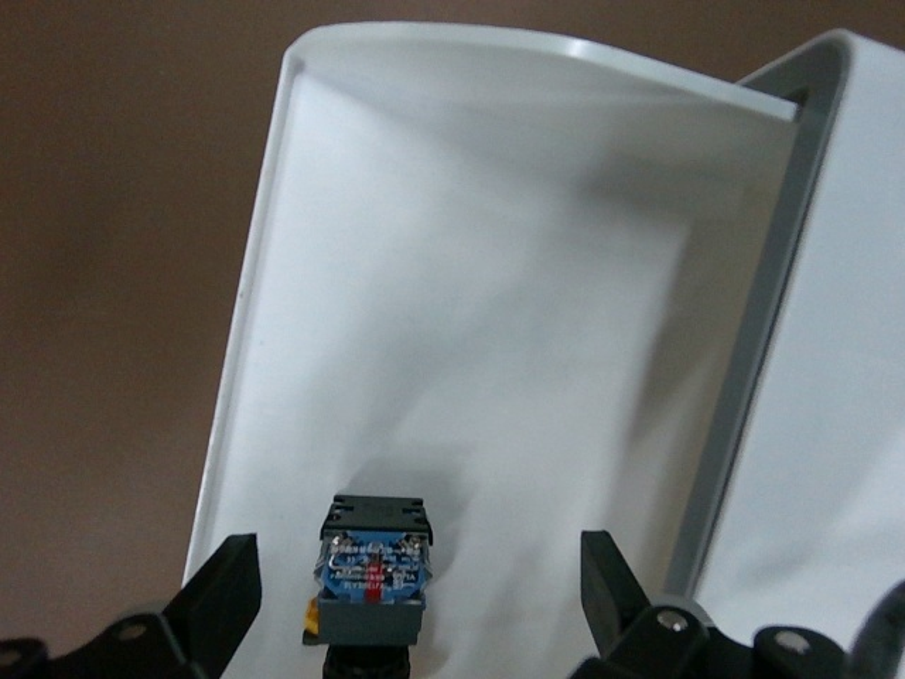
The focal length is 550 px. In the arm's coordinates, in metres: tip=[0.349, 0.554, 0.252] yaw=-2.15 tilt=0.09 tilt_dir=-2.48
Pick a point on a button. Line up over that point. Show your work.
Button: at (372, 572)
Going straight down, the gripper lands at: (418, 514)
Offset right in the picture ≈ -0.015 m
Offset up in the picture ≈ -0.013 m
Picture right, in the arm's axes = (cos(yaw), sin(yaw)) = (cos(-2.15), sin(-2.15)) = (-0.547, -0.837)
Picture up, in the arm's axes = (-sin(yaw), cos(yaw)) = (0.837, -0.547)
Move = offset right × picture right + offset up × picture up = -0.015 × (-0.547, -0.837) + (-0.013) × (0.837, -0.547) = (-0.003, 0.020) m
Target = tip + move = (0.349, 0.554) + (-0.003, 0.020) = (0.346, 0.574) m
Distance to move = √((-0.003)² + 0.020²) = 0.02022 m
Lined up to begin with (within 0.02 m)? 0.02022 ≥ 0.02, so no
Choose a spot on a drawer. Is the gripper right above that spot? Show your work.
Drawer: at (262, 270)
Going straight down, the gripper lands at: (418, 514)
Offset right in the picture ≈ -0.049 m
Offset up in the picture ≈ 0.080 m
Picture right, in the arm's axes = (cos(yaw), sin(yaw)) = (cos(-2.15), sin(-2.15)) = (-0.547, -0.837)
Picture up, in the arm's axes = (-sin(yaw), cos(yaw)) = (0.837, -0.547)
Move = offset right × picture right + offset up × picture up = -0.049 × (-0.547, -0.837) + 0.080 × (0.837, -0.547) = (0.094, -0.003) m
Target = tip + move = (0.349, 0.554) + (0.094, -0.003) = (0.443, 0.551) m
Distance to move = √(0.094² + (-0.003)²) = 0.094 m
Lined up (within 0.02 m)? 0.094 ≥ 0.02, so no
